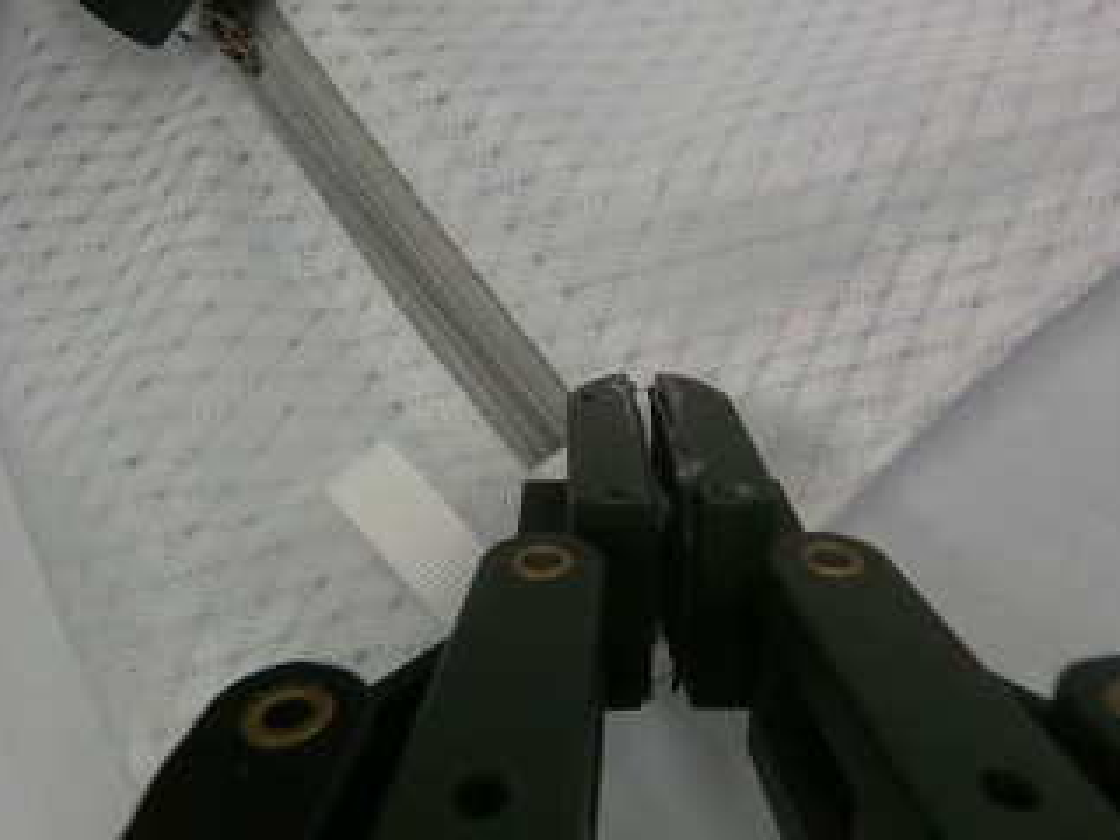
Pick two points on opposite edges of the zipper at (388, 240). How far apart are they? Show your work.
Actual size ≈ 1.3 cm
Opposite edges: (366, 258), (427, 211)
Size in pixels = √((427 - 366)² + (258 - 211)²) = 77 px
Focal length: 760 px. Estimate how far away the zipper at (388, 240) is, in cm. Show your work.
Depth = focal length × actual size / size in pixels = 760 × 1.3 / 77 = 12.8 cm
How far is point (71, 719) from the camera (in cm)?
11.5
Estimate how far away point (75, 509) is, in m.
0.111
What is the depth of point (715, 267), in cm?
11.9
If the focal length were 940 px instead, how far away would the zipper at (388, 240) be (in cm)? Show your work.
Depth = focal length × actual size / size in pixels = 940 × 1.3 / 77 = 15.9 cm
